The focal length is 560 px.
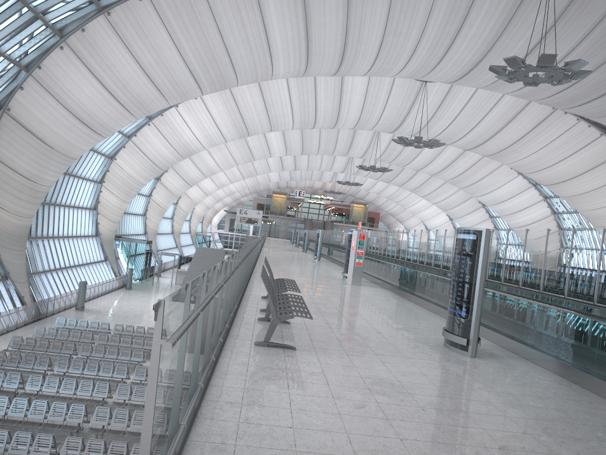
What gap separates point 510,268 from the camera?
13.3 metres

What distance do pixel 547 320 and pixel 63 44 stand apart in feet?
80.6

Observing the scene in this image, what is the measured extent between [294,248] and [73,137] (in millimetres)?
28953

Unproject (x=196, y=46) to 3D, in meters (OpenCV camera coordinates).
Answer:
(-5.25, -8.95, 27.90)

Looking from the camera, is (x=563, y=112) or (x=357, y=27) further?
(x=563, y=112)

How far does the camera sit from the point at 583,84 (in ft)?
103

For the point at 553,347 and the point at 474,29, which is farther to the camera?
the point at 474,29

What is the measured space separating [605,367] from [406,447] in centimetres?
389

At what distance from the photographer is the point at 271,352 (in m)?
6.84

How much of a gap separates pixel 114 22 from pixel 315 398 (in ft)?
80.9

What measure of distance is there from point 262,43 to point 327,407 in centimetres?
2642

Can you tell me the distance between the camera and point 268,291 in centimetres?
716

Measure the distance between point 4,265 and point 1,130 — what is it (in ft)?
24.6

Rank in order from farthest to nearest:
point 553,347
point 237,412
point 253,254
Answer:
point 253,254, point 553,347, point 237,412

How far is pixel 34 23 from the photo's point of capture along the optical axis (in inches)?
920

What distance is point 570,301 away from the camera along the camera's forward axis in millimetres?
10008

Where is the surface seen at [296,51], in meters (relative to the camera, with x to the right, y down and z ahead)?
(-0.34, -9.34, 30.08)

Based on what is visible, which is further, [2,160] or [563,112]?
[563,112]

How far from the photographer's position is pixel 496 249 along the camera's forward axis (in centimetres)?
1423

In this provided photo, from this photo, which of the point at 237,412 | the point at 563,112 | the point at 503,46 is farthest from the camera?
the point at 563,112

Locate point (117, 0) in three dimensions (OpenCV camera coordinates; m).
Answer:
(-8.03, -9.85, 24.50)

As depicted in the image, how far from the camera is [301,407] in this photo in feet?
15.8

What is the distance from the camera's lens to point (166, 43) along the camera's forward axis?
27.2 metres
